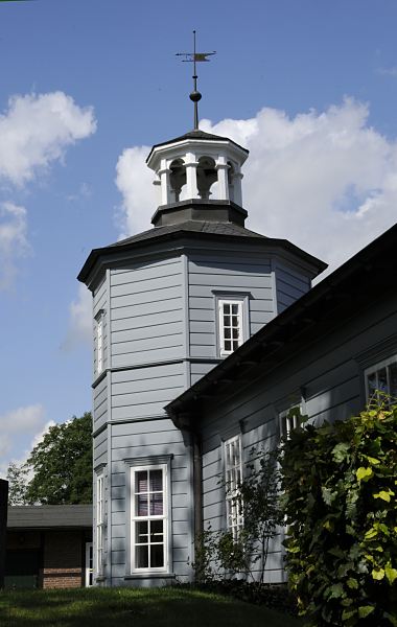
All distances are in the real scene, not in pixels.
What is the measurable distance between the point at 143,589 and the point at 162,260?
7.69 metres

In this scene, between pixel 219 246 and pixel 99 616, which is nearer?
pixel 99 616

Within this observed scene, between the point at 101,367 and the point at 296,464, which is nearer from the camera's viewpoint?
the point at 296,464

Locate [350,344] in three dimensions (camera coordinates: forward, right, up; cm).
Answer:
(1070, 184, -37)

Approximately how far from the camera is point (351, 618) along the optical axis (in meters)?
5.72

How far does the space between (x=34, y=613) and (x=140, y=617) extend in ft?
4.10

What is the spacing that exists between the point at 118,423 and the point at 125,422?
0.16m

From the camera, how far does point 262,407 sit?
46.0 feet

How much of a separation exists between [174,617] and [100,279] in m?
10.9

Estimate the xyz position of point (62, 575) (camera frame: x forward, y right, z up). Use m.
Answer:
(30.17, -4.65, -8.92)

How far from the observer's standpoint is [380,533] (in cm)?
566

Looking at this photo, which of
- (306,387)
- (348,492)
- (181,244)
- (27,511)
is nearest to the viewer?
(348,492)

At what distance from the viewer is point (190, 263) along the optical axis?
18391mm

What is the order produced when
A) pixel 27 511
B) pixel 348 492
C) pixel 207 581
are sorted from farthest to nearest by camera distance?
pixel 27 511, pixel 207 581, pixel 348 492

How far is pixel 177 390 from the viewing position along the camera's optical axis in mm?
17828

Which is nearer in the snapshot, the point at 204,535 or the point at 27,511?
the point at 204,535

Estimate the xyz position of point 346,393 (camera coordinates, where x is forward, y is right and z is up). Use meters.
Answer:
(10.90, 1.82, -0.98)

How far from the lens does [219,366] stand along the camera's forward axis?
1391 cm

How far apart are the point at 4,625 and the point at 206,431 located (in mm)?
8193

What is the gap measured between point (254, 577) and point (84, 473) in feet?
153

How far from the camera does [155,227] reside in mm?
20688

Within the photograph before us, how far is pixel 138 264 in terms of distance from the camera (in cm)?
1888

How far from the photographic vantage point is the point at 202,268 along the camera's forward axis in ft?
60.5
